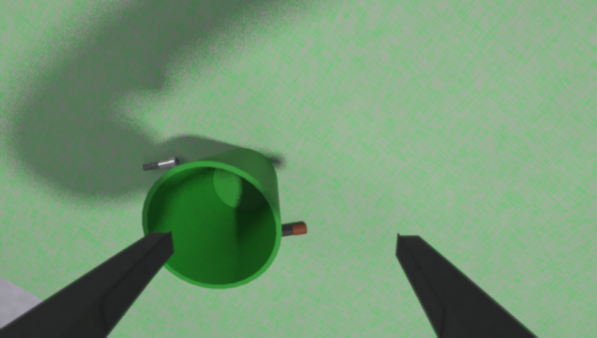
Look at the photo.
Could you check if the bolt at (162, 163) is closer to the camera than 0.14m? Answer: nope
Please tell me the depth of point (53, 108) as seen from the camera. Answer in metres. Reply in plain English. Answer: It's about 0.244m away.
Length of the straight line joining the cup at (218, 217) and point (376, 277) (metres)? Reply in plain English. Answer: It comes to 0.152m.
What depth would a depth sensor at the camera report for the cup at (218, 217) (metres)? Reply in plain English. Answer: Its depth is about 0.238m.
